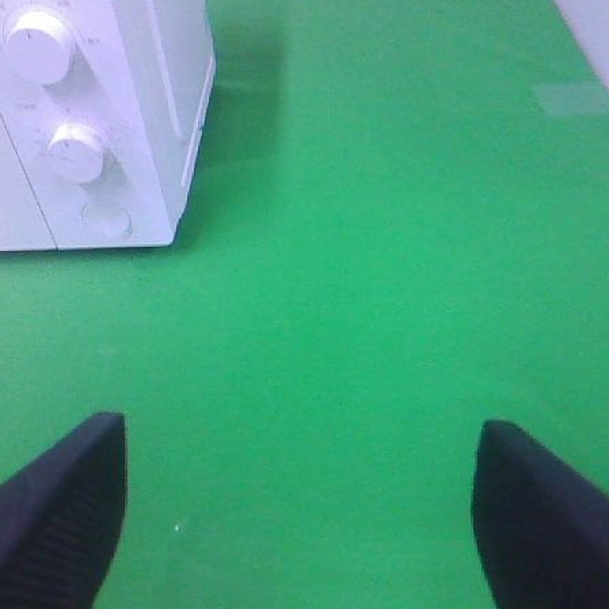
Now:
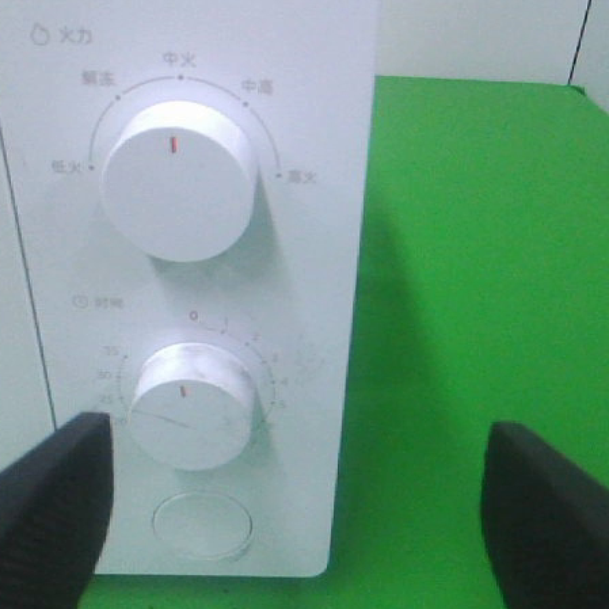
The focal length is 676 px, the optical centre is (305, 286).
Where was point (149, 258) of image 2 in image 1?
[40, 85]
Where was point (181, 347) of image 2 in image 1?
[65, 125]
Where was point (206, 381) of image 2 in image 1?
[75, 139]
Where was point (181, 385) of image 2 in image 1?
[64, 141]
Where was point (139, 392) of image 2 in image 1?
[49, 146]
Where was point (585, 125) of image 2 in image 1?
out of view
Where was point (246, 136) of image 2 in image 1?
[63, 26]
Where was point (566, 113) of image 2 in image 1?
out of view
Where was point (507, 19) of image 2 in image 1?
out of view
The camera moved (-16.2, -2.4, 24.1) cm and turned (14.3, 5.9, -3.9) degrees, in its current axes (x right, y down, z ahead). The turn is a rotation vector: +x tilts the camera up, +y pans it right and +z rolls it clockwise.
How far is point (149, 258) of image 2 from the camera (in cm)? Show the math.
Match in image 1: (40, 85)
Lens distortion: small
Without the rotation = (40, 85) rotated by (-14.3, -5.9, 3.9) degrees = (-21, 235)
Parallax in x = -21 - 149 = -170 px
Pixels from centre = -21 - 305 = -326 px
Depth = (focal length · move right - pixels from centre · move ahead) / parallax = (676 · (-16.2) - (-326) · 24.1) / (-170) = (-10951.2 - (-7856.6)) / (-170) = -3094.6 / (-170) = 18.2 cm
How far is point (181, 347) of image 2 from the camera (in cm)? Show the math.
Match in image 1: (65, 125)
Lens distortion: small
Without the rotation = (65, 125) rotated by (-14.3, -5.9, 3.9) degrees = (-2, 275)
Parallax in x = -2 - 181 = -183 px
Pixels from centre = -2 - 305 = -307 px
Depth = (focal length · move right - pixels from centre · move ahead) / parallax = (676 · (-16.2) - (-307) · 24.1) / (-183) = (-10951.2 - (-7398.7)) / (-183) = -3552.5 / (-183) = 19.4 cm
